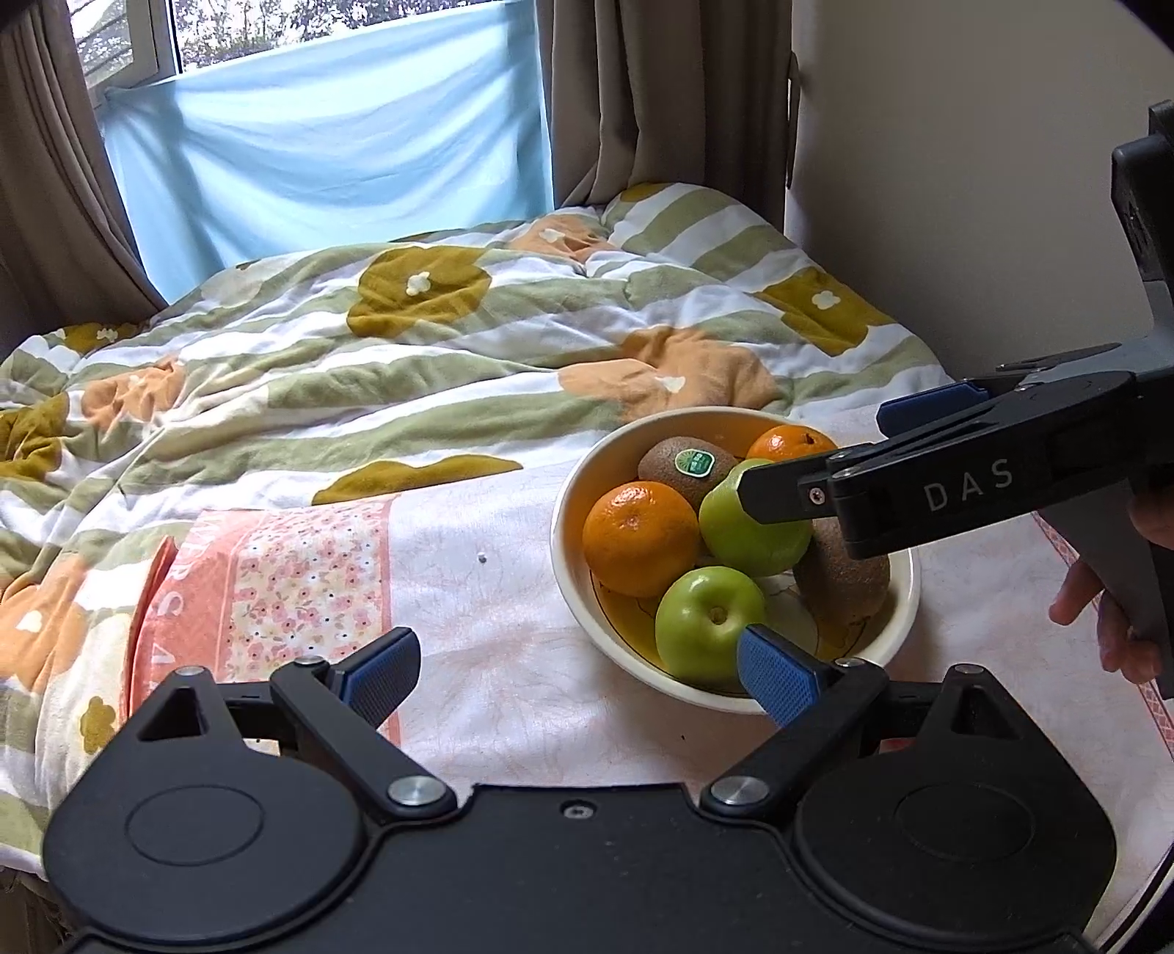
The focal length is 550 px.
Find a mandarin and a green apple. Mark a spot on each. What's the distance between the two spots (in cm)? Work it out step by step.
Mandarin: at (642, 534), depth: about 25.5 cm
Green apple: at (756, 548), depth: about 25.1 cm
Gap in the image plane: about 5.5 cm
Depth gap = 25.5 - 25.1 = 0.4 cm
Total distance = sqrt(gap in the image plane^2 + depth gap^2) = sqrt(5.5^2 + 0.4^2) = 5.5 cm
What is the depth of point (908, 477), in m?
0.106
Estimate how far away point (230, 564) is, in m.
0.309
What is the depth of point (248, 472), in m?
0.655
